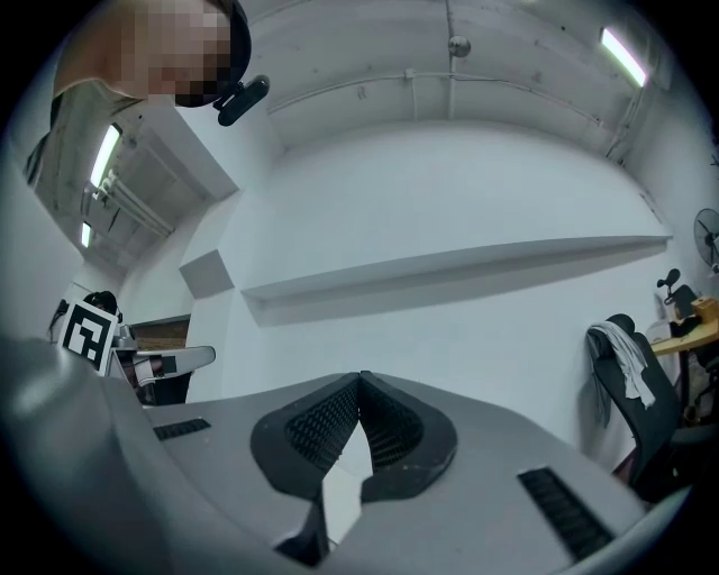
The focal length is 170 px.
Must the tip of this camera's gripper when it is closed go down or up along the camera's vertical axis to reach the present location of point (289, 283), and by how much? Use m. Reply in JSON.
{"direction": "up", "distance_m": 0.071}

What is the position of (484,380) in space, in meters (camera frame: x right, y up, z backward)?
(0.466, -0.349, -0.512)

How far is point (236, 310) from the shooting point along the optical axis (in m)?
0.684

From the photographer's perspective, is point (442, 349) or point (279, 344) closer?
point (442, 349)

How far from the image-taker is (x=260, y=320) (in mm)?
808

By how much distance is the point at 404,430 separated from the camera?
0.207 feet

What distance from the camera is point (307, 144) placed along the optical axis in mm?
1368

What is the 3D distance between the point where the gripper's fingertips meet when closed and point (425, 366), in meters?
0.594

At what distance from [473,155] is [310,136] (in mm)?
1508

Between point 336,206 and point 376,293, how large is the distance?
0.488 metres

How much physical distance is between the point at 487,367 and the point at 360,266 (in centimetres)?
63.0

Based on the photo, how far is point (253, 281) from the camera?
2.375 feet

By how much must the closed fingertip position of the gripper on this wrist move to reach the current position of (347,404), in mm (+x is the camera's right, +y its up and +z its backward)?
(-1, -18, 15)

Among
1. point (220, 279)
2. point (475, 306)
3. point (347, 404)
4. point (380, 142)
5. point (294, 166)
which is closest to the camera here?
point (347, 404)

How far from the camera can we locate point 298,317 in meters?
0.779

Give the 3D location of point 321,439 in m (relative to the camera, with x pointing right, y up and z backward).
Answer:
(-0.020, -0.078, -0.069)

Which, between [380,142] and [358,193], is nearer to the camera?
[358,193]

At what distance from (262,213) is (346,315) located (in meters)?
0.839

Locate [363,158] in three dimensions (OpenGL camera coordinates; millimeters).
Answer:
(16, 870, -988)

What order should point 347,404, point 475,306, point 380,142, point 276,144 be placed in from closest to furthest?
point 347,404 → point 475,306 → point 380,142 → point 276,144

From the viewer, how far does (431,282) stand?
713 mm

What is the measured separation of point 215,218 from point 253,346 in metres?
0.774

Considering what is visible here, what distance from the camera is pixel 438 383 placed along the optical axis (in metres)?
0.550

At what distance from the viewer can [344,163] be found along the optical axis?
3.302ft

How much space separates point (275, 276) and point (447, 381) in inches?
32.16

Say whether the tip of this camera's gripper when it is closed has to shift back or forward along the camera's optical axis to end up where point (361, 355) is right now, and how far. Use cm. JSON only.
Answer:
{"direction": "forward", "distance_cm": 54.6}

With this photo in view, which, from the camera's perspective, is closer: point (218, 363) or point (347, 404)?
point (347, 404)
